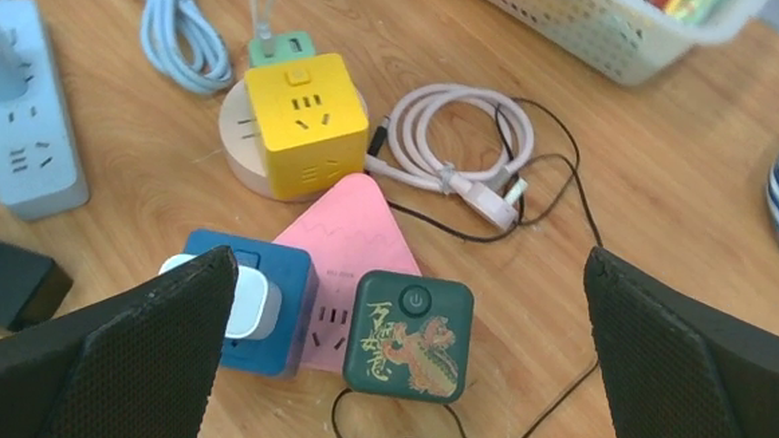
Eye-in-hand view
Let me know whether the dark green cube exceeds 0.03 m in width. Yes
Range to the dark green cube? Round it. Its depth is about 0.27 m.
